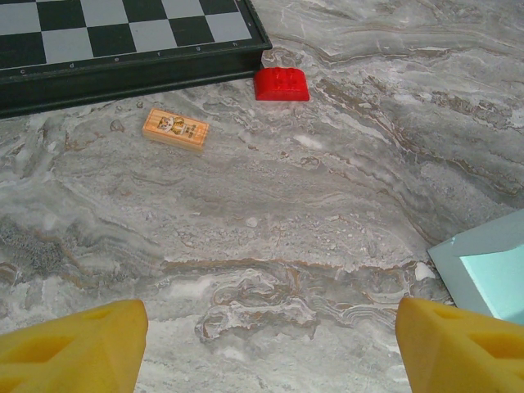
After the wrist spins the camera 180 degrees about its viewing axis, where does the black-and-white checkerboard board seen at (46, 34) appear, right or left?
Right.
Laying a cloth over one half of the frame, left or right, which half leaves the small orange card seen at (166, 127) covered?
Left.
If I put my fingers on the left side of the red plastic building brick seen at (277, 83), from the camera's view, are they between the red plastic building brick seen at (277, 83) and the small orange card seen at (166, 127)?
Yes.
